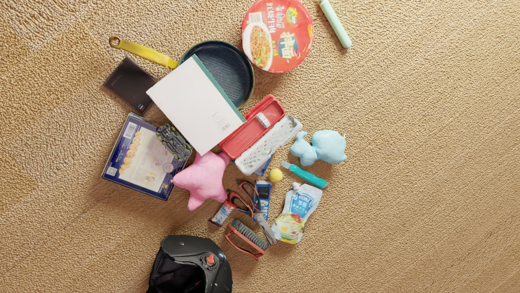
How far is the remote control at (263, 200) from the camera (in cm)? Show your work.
Edge pixels: (269, 181), (264, 219)
Real size across the line of sight ~ 11.4 cm
Size in the image = sqrt((269 - 264)**2 + (219 - 181)**2) = 38 px
Focal length ~ 370 px
Depth = focal length * real size / size in the image = 370 * 11.4 / 38 = 111.0 cm
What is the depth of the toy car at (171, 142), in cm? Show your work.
Edge pixels: (159, 126), (188, 157)
Real size across the line of sight ~ 10.7 cm
Size in the image = sqrt((188 - 159)**2 + (157 - 126)**2) = 42 px
Depth = focal length * real size / size in the image = 370 * 10.7 / 42 = 94.3 cm
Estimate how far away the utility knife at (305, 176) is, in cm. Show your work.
Edge pixels: (281, 162), (327, 186)
Real size across the line of sight ~ 15.4 cm
Size in the image = sqrt((327 - 281)**2 + (186 - 162)**2) = 52 px
Depth = focal length * real size / size in the image = 370 * 15.4 / 52 = 109.6 cm
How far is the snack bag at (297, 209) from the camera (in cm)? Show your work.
Edge pixels: (308, 184), (283, 241)
Real size across the line of sight ~ 19.0 cm
Size in the image = sqrt((308 - 283)**2 + (241 - 184)**2) = 62 px
Depth = focal length * real size / size in the image = 370 * 19.0 / 62 = 113.4 cm
